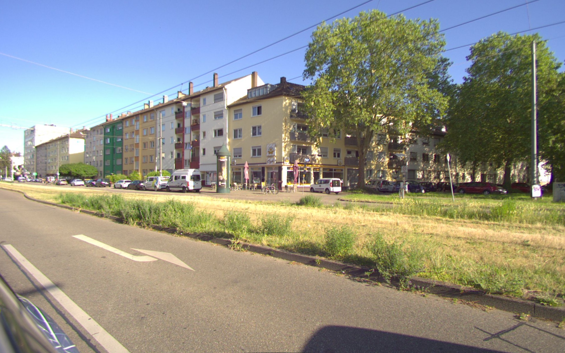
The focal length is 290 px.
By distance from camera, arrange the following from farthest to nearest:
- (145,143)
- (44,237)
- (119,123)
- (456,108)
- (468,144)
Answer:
(119,123), (145,143), (456,108), (468,144), (44,237)

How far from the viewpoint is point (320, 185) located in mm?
35299

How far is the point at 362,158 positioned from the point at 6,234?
3572 centimetres

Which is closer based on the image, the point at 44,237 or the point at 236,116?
the point at 44,237

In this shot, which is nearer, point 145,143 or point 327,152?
point 327,152

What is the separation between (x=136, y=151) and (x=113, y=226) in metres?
62.5

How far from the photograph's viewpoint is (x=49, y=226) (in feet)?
29.8

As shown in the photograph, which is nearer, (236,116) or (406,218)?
(406,218)

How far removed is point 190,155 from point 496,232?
161ft

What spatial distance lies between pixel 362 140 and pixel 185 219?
40624mm

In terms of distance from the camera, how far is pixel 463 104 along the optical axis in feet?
115

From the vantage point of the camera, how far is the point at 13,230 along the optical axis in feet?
27.4

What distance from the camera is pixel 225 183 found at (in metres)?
32.1

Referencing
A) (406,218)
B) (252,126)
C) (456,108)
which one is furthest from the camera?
(252,126)

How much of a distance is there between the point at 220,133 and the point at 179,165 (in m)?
11.0

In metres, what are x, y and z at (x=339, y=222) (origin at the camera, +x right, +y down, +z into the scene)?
(1.92, 1.44, 9.22)

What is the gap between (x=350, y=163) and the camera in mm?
43534

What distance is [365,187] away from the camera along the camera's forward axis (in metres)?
38.7

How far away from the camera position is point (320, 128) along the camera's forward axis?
117ft

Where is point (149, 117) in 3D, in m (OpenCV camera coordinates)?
(-27.20, -11.97, 61.86)

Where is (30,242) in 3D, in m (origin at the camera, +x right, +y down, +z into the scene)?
(-5.70, 1.50, 6.76)

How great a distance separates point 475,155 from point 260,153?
28.3 metres

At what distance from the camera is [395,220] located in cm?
906
